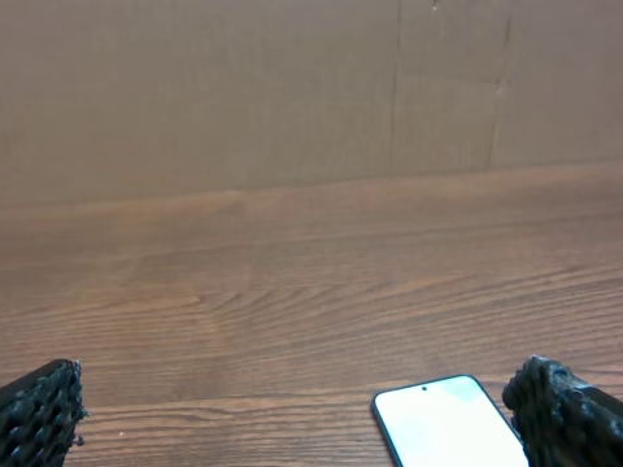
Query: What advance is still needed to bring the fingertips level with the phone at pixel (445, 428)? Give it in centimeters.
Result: 11.0 cm.
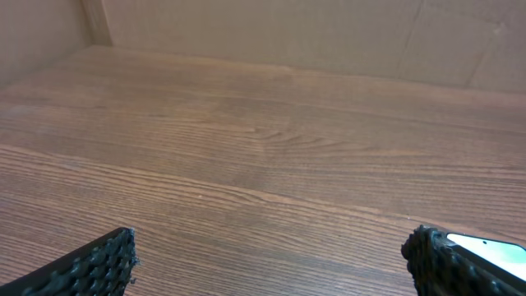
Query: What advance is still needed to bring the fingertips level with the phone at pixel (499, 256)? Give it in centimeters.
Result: 10.9 cm.
